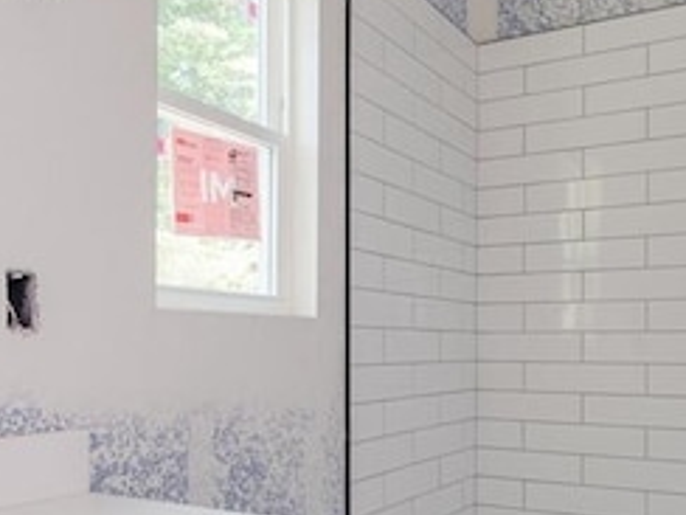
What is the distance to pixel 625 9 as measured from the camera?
2.75 meters

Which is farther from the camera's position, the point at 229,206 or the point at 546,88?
the point at 546,88

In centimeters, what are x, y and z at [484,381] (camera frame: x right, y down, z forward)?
(48, 43, 279)

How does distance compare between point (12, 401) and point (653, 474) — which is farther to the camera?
point (653, 474)

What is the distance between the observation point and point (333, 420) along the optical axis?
204 centimetres

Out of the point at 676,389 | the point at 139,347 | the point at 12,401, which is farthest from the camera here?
the point at 676,389

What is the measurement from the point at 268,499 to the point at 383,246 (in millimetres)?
829

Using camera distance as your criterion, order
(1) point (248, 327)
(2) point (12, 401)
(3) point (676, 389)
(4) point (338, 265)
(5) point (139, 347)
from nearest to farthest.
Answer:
1. (2) point (12, 401)
2. (5) point (139, 347)
3. (1) point (248, 327)
4. (4) point (338, 265)
5. (3) point (676, 389)

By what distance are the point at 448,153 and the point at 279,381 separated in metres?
1.14

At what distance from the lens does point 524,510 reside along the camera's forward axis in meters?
2.66

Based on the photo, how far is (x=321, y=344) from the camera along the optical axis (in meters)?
2.04

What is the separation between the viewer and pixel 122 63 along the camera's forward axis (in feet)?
5.05

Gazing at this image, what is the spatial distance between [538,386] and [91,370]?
1.71m

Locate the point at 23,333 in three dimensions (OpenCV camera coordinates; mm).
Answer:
(-509, 125, 1281)

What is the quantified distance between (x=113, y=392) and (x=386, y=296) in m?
1.04

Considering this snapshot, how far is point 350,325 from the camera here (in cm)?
213

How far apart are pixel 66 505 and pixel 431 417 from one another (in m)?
1.46

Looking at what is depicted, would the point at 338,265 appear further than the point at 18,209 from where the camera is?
Yes

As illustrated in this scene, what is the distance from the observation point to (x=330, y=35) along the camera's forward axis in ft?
7.15

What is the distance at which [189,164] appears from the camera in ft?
5.99

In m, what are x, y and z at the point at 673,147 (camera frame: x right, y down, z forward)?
(1.00, -0.31, 2.61)

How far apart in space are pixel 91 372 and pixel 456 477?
157 cm

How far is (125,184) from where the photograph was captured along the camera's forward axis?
1.51m
